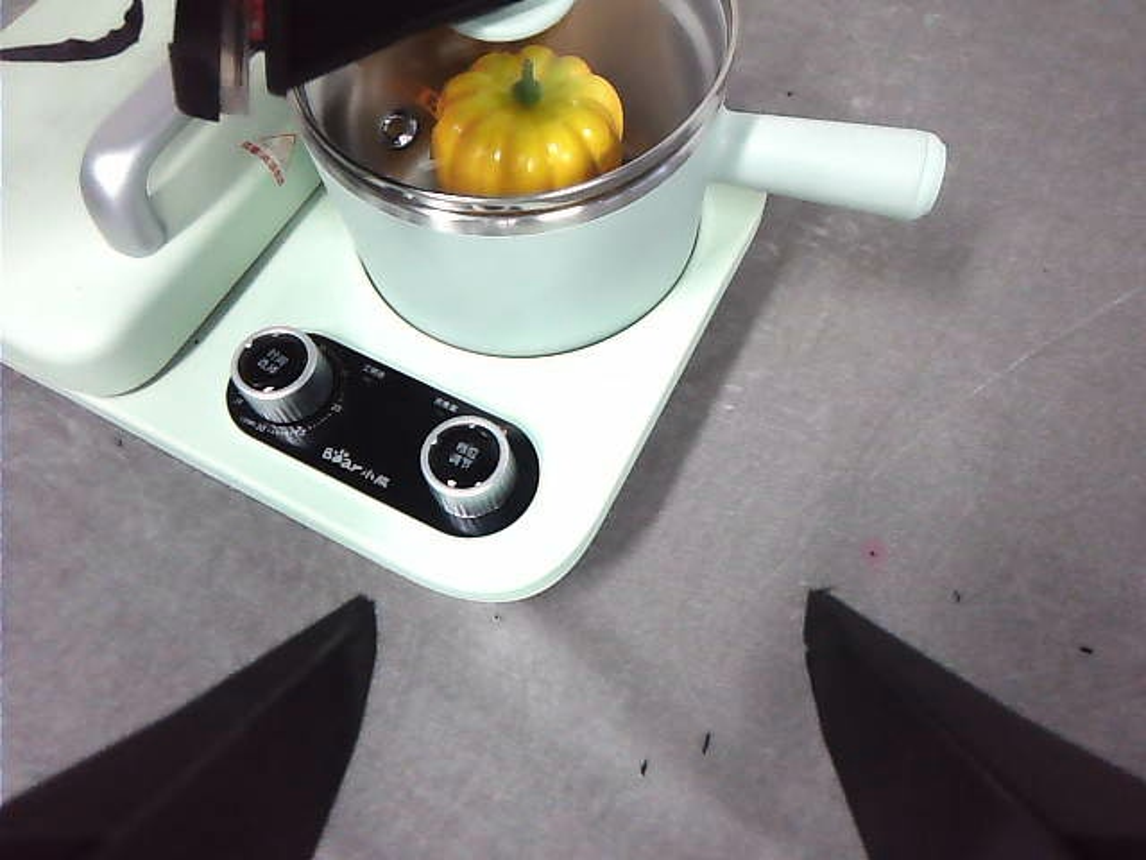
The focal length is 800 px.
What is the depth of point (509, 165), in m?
0.317
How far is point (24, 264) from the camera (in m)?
0.315
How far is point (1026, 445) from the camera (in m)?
0.369
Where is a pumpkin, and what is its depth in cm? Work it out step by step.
Location: (529, 120)
Edge pixels: (436, 120), (624, 120)
Span in pixels = 624 - 436 = 188 px
Physical span ≈ 7.6 cm
Distance = focal length * physical span / span in pixels = 800 * 7.6 / 188 = 32.3 cm
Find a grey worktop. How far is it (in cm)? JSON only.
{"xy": [932, 412], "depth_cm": 37.7}
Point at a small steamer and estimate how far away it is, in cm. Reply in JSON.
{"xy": [539, 260], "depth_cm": 27.7}
